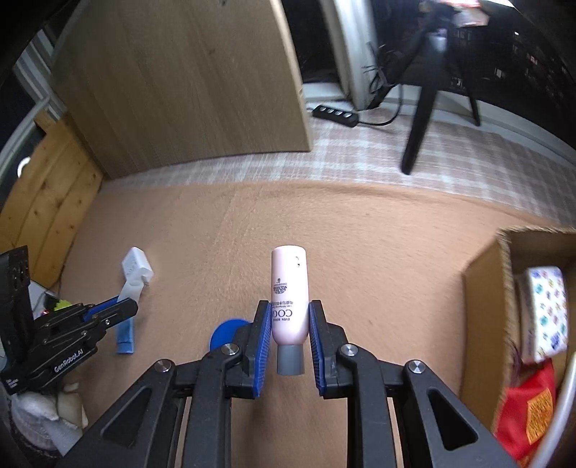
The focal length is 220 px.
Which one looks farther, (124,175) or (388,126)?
(124,175)

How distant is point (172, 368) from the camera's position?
0.206 feet

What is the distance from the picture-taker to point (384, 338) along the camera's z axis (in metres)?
0.139

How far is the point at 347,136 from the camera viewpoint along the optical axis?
239 mm

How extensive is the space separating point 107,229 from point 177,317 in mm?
298

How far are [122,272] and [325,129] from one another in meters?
0.345

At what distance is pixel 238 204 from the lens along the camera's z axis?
0.769ft

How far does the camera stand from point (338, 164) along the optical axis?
223 millimetres

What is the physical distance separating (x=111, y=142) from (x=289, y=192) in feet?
1.386

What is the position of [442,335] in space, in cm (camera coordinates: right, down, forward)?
(11.3, 6.3, 12.5)

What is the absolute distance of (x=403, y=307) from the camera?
145 millimetres

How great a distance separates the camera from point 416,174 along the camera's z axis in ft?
0.628

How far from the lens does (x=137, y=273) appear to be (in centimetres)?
21.0

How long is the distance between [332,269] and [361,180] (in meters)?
0.098

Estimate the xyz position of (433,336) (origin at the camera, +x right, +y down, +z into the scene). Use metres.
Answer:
(0.105, 0.063, 0.128)

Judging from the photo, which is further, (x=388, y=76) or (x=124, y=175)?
(x=124, y=175)

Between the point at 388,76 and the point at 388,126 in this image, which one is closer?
the point at 388,76

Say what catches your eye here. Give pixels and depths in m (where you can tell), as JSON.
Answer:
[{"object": "pink bottle", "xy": [290, 293], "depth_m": 0.113}, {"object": "cardboard box", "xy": [481, 288]}]
